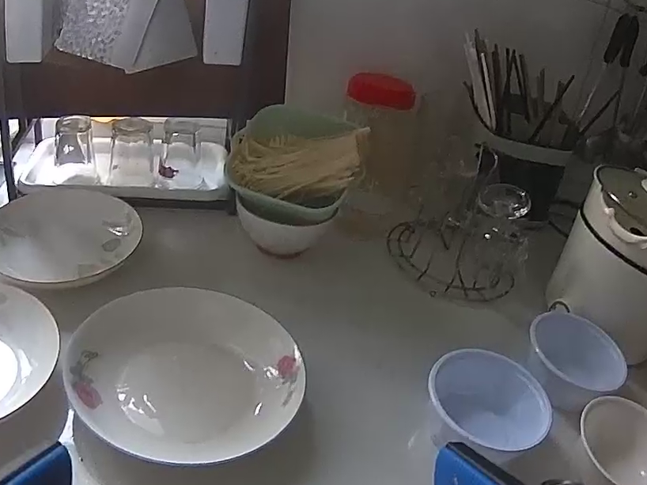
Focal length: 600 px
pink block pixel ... can't see any pink block
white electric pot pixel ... (636, 257)
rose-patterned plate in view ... yes
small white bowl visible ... yes
